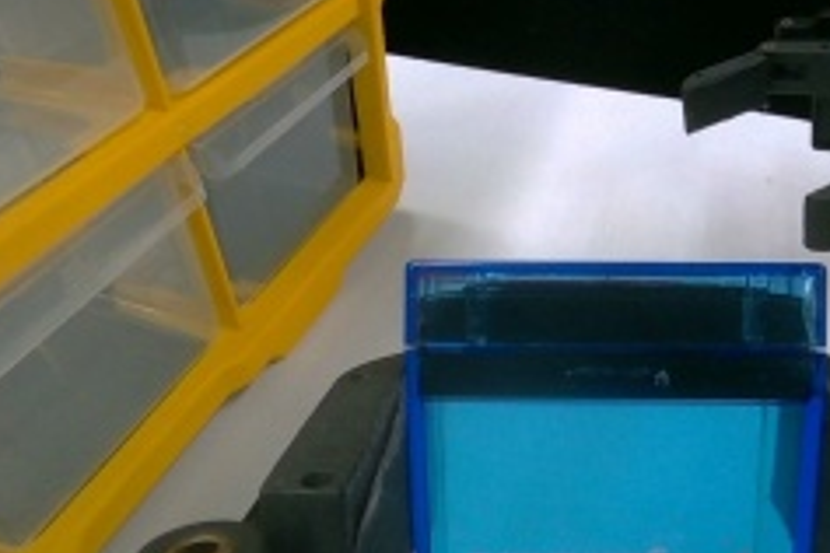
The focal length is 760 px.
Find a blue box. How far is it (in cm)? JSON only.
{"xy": [618, 386], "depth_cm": 8.1}
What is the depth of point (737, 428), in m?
0.08
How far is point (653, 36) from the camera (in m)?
0.56
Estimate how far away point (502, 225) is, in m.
0.41
